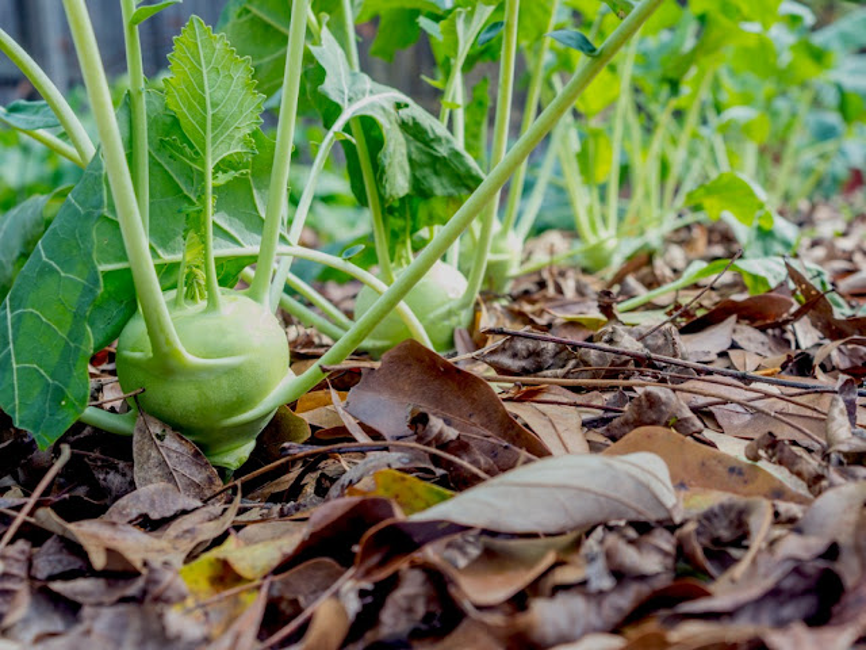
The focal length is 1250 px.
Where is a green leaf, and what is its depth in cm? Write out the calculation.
Position in the image: (391, 133)
Edges: (310, 50), (458, 195)
Size in the image = sqrt((458 - 310)**2 + (195 - 50)**2) = 207 px
Physical size ~ 11.5 cm
Distance = focal length * physical size / size in the image = 1250 * 11.5 / 207 = 69.4 cm
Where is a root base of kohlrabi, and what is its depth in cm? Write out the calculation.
Position in the image: (211, 381)
Edges: (123, 389), (287, 358)
Size in the image = sqrt((287 - 123)**2 + (389 - 358)**2) = 167 px
Physical size ~ 7.5 cm
Distance = focal length * physical size / size in the image = 1250 * 7.5 / 167 = 56.1 cm
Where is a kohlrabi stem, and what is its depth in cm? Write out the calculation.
Position in the image: (311, 187)
Edges: (271, 309), (371, 95)
Size in the image = sqrt((371 - 271)**2 + (309 - 95)**2) = 236 px
Physical size ~ 12.4 cm
Distance = focal length * physical size / size in the image = 1250 * 12.4 / 236 = 65.7 cm
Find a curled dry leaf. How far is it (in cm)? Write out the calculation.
Position in the image: (566, 494)
Edges: (414, 516), (669, 484)
Size in the image = sqrt((669 - 414)**2 + (516 - 484)**2) = 257 px
Physical size ~ 9.7 cm
Distance = focal length * physical size / size in the image = 1250 * 9.7 / 257 = 47.2 cm
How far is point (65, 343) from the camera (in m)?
0.543
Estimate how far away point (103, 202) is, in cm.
54.0
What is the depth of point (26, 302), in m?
0.547
